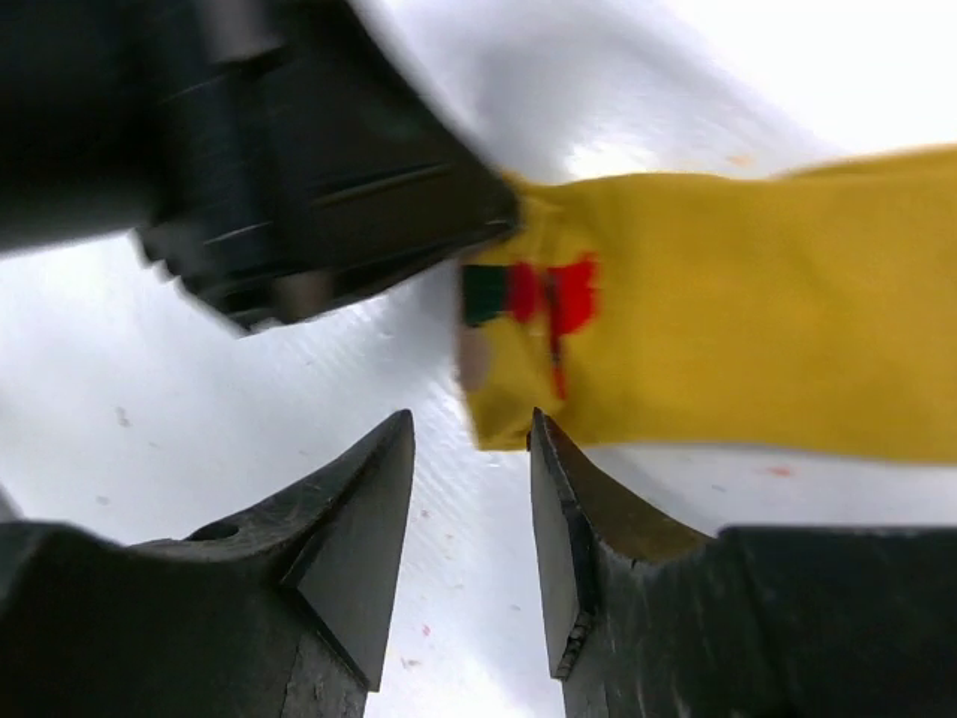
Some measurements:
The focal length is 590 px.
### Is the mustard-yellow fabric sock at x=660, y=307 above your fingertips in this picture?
yes

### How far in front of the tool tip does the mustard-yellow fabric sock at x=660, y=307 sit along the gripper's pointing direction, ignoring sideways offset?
41 mm

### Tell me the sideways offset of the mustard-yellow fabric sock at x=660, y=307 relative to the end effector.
55 mm right

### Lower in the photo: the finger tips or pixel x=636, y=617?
pixel x=636, y=617

